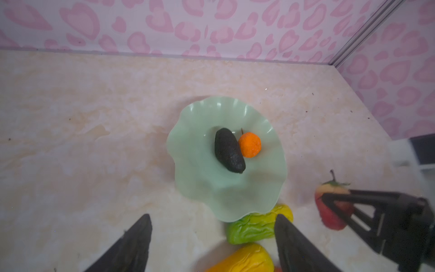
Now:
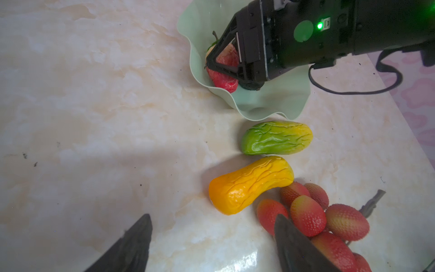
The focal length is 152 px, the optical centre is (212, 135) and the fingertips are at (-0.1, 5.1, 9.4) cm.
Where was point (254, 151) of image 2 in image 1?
[236, 242]
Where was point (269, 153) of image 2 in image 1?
[249, 242]
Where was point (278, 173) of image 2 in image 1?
[256, 268]
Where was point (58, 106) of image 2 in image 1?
[79, 220]
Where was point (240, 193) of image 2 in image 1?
out of view
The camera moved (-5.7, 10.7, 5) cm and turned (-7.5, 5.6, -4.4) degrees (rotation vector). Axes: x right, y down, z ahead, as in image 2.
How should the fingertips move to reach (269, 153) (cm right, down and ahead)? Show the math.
In image 1: (249, 242)
Lens distortion: small, but non-square pixels can throw off triangulation
Depth: about 22.1 cm
Right of the camera: about 8.2 cm
Down from the camera: about 2.4 cm
Offset = (right, down, depth) - fingertips = (8.2, 2.4, 22.1) - (-0.1, 5.1, 9.4) = (8.3, -2.7, 12.7) cm
Between the fingers? no
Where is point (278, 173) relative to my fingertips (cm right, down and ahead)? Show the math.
In image 1: (256, 268)
Lens distortion: small, but non-square pixels can throw off triangulation
Depth: about 19.6 cm
Right of the camera: about 8.5 cm
Down from the camera: about 4.6 cm
Offset = (right, down, depth) - fingertips = (8.5, 4.6, 19.6) - (-0.1, 5.1, 9.4) = (8.6, -0.5, 10.2) cm
Between the fingers? no
